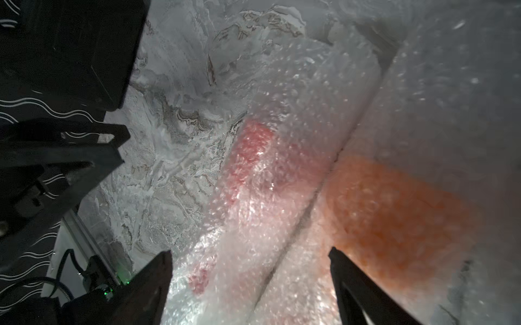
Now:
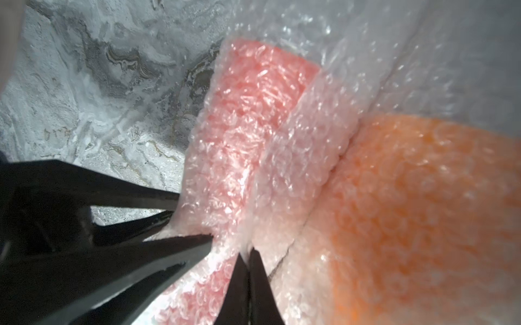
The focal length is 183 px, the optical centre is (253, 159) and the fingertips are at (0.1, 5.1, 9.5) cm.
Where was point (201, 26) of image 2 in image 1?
[241, 95]
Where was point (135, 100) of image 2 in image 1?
[194, 146]
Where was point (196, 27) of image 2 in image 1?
[237, 96]
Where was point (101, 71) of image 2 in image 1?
[172, 126]
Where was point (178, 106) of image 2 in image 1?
[224, 149]
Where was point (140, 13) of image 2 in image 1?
[201, 88]
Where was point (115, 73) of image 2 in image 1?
[182, 127]
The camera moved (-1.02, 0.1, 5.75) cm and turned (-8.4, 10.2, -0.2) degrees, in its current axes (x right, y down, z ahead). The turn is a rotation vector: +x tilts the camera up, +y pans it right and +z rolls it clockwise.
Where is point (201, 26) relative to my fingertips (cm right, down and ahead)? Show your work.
In image 1: (241, 95)
Lens distortion: small
Without the rotation = (241, 95) rotated by (8.4, -10.2, 0.2) degrees = (206, 60)
Parallax in y = 60 - 26 = 34 px
Pixels from centre = 60 - 159 = -99 px
Depth = (focal length * move down - pixels from centre * move ahead) / parallax = (183 * 0.1 - (-99) * 5.75) / 34 = (18.3 - (-569.25)) / 34 = 587.55 / 34 = 17.3 cm
Right of the camera: about -4.9 cm
Down from the camera: about -11.8 cm
From the fingertips = (right, down, depth) - fingertips = (-4.9, -11.8, 17.3) - (0.1, 5.1, 9.5) = (-5.0, -16.9, 7.8) cm
Between the fingers? no
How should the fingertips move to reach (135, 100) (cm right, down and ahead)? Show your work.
In image 1: (194, 146)
Lens distortion: small
Without the rotation = (194, 146) rotated by (8.4, -10.2, 0.2) degrees = (154, 116)
Parallax in x = 154 - 135 = 19 px
Pixels from centre = 154 - 253 = -99 px
Depth = (focal length * move right - pixels from centre * move ahead) / parallax = (183 * (-1.02) - (-99) * 5.75) / 19 = (-186.66 - (-569.25)) / 19 = 382.59 / 19 = 20.1 cm
Right of the camera: about -13.1 cm
Down from the camera: about -6.1 cm
From the fingertips = (right, down, depth) - fingertips = (-13.1, -6.1, 20.1) - (0.1, 5.1, 9.5) = (-13.2, -11.2, 10.6) cm
Between the fingers? no
